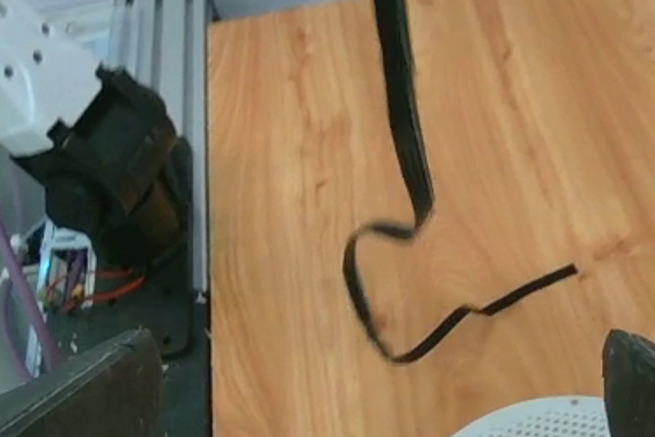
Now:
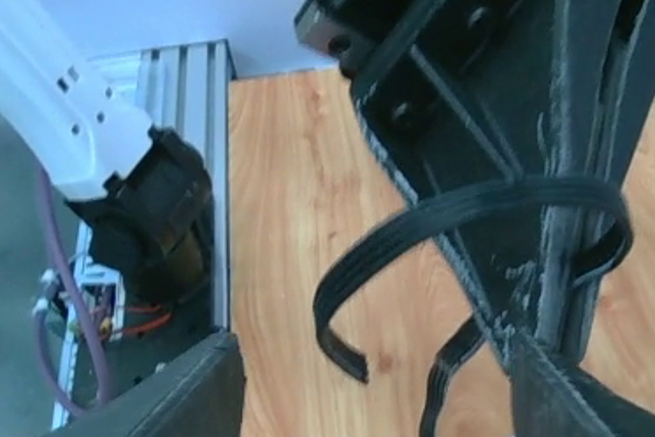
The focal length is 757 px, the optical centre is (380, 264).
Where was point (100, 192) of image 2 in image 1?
[45, 142]
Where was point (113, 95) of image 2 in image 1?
[51, 32]
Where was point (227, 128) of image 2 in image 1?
[206, 75]
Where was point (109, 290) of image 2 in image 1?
[81, 254]
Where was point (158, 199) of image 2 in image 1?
[113, 148]
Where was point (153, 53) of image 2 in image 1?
out of view
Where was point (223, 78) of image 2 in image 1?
[202, 20]
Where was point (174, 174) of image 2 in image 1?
[131, 120]
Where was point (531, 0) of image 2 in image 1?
moved
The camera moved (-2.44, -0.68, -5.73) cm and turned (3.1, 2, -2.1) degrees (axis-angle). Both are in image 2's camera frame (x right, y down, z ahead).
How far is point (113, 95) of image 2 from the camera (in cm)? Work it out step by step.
Match in image 1: (51, 32)
Lens distortion: small
Without the rotation = (51, 32) rotated by (-3.1, -2, 2.1) degrees = (33, 61)
Shift in x = 33 - 113 = -80 px
Pixels from centre = 33 - 380 = -347 px
Depth = (focal length * move right - pixels from centre * move ahead) / shift = (757 * (-2.44) - (-347) * (-5.73)) / (-80) = (-1847.08 - 1988.31) / (-80) = -3835.39 / (-80) = 47.9 cm
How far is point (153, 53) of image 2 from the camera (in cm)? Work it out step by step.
Match in image 1: out of view, so can't triangulate
Depth: about 79.7 cm
